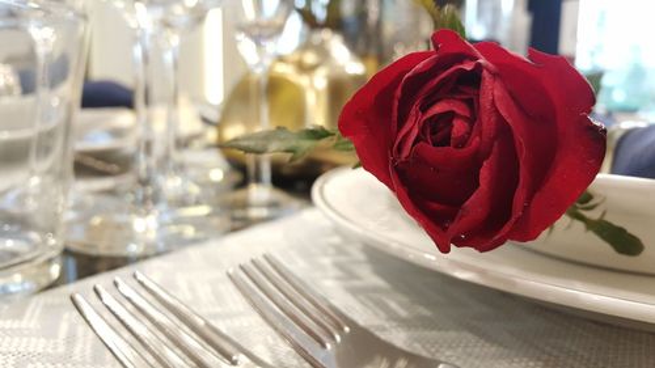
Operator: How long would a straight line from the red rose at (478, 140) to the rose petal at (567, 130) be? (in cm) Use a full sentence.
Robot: The estimated distance from the rose petal at (567, 130) to the red rose at (478, 140) is 2.4 centimetres.
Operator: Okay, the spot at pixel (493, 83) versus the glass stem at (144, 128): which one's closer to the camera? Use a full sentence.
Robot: Depth-wise, of the spot at pixel (493, 83) and the glass stem at (144, 128), the nearer is the spot at pixel (493, 83).
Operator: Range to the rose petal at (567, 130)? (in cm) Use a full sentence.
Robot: Seen from the camera, the rose petal at (567, 130) lies at a depth of 29.5 centimetres.
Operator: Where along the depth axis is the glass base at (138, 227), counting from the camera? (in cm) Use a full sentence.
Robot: Looking through the camera, the glass base at (138, 227) is about 44.3 centimetres away.
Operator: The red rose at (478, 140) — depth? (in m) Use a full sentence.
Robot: The camera is separated from the red rose at (478, 140) by 0.294 metres.
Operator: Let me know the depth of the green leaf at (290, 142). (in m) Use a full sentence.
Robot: The green leaf at (290, 142) appears at a camera distance of 0.340 metres.
